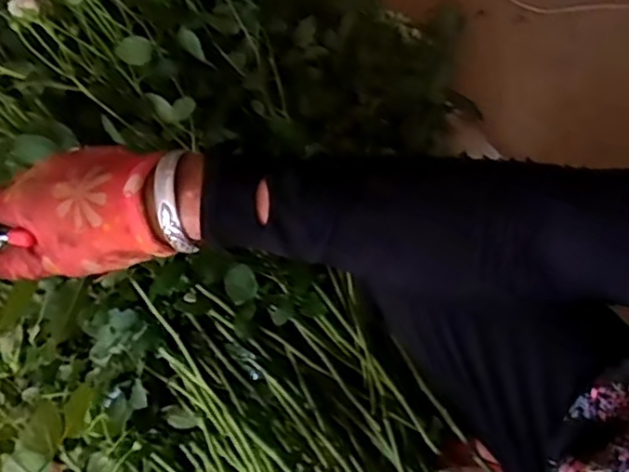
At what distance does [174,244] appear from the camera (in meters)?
0.375

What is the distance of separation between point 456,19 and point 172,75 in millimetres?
837

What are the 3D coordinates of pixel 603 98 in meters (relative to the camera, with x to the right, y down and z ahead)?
(0.522, -0.248, 1.098)

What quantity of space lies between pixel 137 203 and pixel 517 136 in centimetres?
97.0

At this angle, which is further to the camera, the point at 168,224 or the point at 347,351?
the point at 347,351

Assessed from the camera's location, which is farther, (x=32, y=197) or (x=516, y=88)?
(x=516, y=88)

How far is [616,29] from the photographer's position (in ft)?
3.606

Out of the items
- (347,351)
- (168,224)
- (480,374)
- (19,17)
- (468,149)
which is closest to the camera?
(168,224)

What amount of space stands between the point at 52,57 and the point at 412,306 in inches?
14.56

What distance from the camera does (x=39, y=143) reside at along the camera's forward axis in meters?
0.527

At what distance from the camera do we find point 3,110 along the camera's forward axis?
549 millimetres

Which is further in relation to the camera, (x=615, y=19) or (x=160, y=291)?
(x=615, y=19)

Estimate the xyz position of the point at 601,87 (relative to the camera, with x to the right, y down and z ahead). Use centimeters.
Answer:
(51.8, -26.7, 109.5)

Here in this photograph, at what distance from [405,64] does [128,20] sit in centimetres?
45.5

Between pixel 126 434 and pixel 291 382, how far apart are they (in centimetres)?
16.5

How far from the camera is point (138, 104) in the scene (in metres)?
0.564

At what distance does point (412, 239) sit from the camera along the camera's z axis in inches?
15.23

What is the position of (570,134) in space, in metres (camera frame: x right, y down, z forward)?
(0.479, -0.190, 1.141)

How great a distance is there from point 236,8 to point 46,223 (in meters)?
0.311

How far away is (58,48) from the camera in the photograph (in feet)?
1.785

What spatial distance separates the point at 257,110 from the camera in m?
0.589

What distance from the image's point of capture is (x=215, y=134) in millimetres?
575

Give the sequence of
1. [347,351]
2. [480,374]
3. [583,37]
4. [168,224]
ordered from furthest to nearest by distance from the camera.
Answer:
1. [583,37]
2. [347,351]
3. [480,374]
4. [168,224]
